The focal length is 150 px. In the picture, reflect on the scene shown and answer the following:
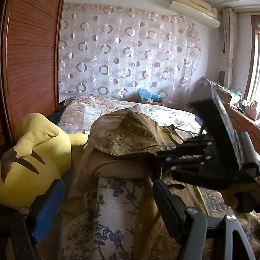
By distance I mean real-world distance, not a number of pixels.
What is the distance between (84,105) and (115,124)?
0.931m

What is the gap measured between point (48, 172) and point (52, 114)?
0.725 metres

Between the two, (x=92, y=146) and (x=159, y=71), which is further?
(x=159, y=71)

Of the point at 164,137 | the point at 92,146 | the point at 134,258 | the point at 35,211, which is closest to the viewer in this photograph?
the point at 35,211

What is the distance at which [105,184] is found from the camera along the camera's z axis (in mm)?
228

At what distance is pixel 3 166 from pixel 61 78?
6.323 feet

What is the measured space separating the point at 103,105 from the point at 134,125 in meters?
1.038

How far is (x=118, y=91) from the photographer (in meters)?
2.091

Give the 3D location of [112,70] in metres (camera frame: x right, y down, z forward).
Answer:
(-0.226, -0.838, 1.932)

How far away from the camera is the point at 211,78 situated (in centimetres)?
216.1

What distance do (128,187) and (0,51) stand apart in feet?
2.047

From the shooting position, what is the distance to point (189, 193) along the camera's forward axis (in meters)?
0.233

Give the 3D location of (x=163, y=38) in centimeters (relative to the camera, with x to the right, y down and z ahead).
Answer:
(52.8, -131.9, 177.6)

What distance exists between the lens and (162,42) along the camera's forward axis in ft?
5.940

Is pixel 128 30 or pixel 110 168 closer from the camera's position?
pixel 110 168

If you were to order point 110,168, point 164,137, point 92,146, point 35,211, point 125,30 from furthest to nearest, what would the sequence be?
point 125,30, point 164,137, point 92,146, point 110,168, point 35,211

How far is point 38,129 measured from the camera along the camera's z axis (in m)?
0.396

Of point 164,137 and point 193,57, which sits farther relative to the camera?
point 193,57

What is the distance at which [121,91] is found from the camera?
2.093m

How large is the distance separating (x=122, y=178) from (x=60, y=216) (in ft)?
0.952

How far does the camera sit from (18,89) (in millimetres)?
526

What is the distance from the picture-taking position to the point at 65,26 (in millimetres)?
1503

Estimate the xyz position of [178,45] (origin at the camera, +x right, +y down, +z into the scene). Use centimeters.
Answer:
(76.1, -126.0, 183.8)
